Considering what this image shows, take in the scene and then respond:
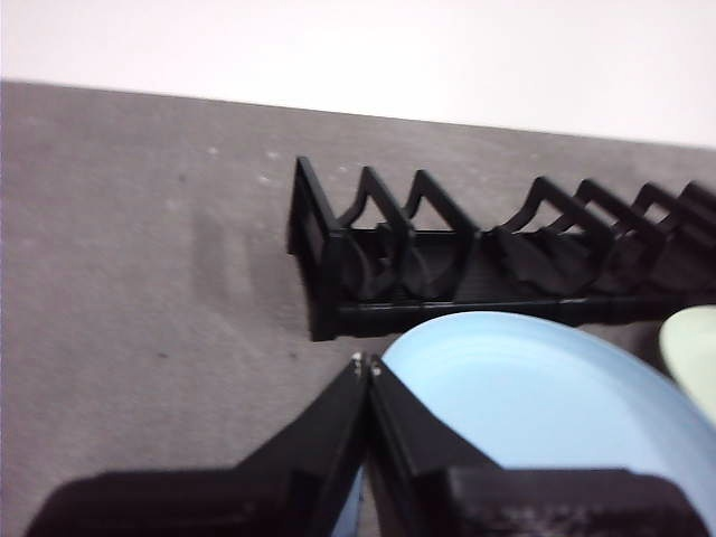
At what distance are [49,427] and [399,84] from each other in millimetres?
666

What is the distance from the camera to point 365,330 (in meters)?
0.34

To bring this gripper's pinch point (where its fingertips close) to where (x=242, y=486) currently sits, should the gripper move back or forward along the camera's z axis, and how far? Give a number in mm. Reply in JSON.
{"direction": "back", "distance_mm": 78}

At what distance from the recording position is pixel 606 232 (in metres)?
0.37

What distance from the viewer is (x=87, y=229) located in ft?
1.25

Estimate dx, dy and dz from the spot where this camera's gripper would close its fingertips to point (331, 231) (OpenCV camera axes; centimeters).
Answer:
(-2.0, -4.9, 15.5)

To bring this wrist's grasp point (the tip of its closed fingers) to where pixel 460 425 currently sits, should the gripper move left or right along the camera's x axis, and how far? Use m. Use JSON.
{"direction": "right", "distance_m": 0.053}

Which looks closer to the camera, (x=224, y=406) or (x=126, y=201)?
(x=224, y=406)

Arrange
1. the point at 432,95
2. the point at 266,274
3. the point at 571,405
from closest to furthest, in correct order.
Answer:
the point at 571,405, the point at 266,274, the point at 432,95

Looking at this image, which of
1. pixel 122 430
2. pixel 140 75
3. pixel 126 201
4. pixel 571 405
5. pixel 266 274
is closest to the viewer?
pixel 122 430

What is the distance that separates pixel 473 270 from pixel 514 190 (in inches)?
9.14

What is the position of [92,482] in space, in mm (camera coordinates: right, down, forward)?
(-30, 23, 56)

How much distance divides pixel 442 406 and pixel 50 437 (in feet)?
0.65

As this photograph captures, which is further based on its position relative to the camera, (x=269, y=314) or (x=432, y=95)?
(x=432, y=95)

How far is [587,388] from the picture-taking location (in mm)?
329

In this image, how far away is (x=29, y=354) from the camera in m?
0.27

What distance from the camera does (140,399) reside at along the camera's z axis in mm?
262

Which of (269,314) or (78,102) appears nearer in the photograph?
(269,314)

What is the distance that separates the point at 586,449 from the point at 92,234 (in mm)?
361

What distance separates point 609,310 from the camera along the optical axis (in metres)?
0.40

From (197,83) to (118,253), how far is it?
0.41m

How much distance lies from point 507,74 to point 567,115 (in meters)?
0.15

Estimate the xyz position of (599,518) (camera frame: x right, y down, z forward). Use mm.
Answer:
(24, 25, 52)

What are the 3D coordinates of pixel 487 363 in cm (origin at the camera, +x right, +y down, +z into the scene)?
(7.8, 6.1, 33.0)

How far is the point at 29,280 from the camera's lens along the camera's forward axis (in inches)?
12.64

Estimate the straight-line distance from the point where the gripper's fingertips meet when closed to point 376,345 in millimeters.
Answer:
202

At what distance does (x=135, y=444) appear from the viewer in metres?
0.24
